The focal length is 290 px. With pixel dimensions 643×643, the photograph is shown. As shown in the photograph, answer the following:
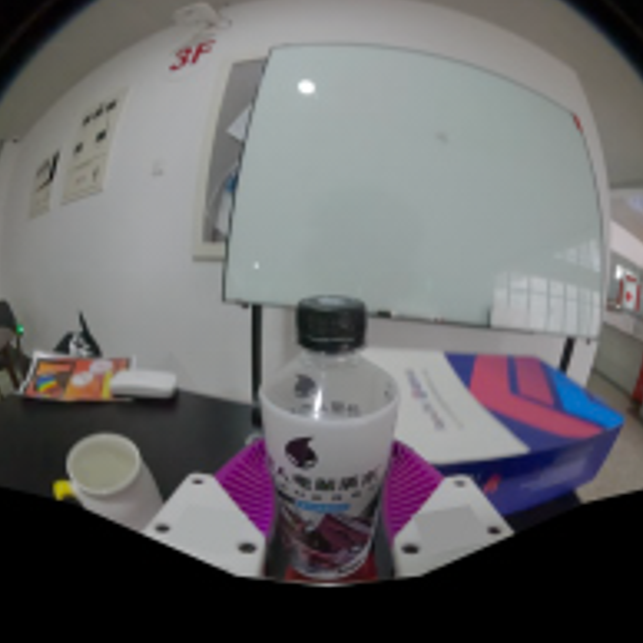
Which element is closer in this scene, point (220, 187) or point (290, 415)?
point (290, 415)

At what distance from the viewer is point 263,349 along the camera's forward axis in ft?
4.046

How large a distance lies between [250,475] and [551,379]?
19.61 inches

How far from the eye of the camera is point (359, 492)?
0.341ft

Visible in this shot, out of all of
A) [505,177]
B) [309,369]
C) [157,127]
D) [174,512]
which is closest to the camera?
[174,512]

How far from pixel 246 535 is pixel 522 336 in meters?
1.373

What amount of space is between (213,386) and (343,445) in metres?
1.385

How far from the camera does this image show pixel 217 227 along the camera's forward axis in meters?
1.118

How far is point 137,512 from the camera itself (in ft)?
0.523

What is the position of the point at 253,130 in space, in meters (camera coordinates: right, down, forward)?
(-0.194, -0.534, 0.668)

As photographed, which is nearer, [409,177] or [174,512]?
[174,512]

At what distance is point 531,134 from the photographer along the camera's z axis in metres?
0.579

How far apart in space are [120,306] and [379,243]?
1.385m

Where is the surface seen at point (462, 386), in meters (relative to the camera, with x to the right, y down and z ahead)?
(0.207, 0.095, 0.385)

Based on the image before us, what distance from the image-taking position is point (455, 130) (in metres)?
0.616

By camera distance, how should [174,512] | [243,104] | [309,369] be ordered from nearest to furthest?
[174,512] → [309,369] → [243,104]

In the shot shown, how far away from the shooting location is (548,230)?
62.3 cm

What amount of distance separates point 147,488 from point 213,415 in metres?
0.244

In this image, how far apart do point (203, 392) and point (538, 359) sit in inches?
55.10

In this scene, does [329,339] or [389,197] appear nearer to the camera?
[329,339]

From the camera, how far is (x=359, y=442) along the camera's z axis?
3.74 inches

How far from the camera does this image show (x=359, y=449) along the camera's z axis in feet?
0.315

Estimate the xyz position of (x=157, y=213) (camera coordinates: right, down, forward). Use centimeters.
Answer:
(-78.9, -51.6, 115.7)
